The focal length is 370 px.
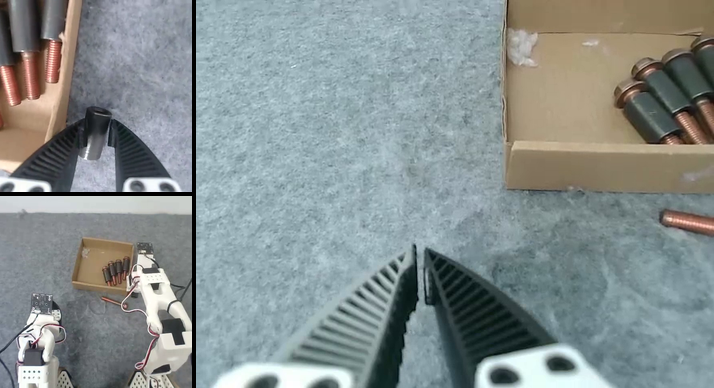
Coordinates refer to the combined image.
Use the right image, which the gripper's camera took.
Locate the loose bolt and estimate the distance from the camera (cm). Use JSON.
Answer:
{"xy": [687, 220], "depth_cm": 19.3}

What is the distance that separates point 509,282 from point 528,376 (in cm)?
12.3

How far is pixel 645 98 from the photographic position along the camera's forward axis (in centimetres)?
22.8

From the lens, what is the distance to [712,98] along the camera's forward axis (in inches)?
8.84

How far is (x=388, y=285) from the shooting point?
10.9cm

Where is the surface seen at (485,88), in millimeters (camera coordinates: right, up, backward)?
(26, 73, -254)

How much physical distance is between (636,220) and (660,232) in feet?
0.043

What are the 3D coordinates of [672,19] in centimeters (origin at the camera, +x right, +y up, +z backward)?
(15.9, 12.4, -26.0)

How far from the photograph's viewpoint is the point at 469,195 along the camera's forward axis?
0.705 ft

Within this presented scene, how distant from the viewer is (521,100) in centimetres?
24.5

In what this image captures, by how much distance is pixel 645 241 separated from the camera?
0.195 metres

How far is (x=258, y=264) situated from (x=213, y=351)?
47mm

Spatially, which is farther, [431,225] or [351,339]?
[431,225]

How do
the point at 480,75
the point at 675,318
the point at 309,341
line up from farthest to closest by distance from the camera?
the point at 480,75
the point at 675,318
the point at 309,341

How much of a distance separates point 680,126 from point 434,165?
14.9cm

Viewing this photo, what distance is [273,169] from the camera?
9.02 inches

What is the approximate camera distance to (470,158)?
227 mm

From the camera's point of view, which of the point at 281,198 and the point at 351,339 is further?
the point at 281,198

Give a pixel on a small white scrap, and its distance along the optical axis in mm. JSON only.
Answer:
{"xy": [523, 47], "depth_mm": 263}
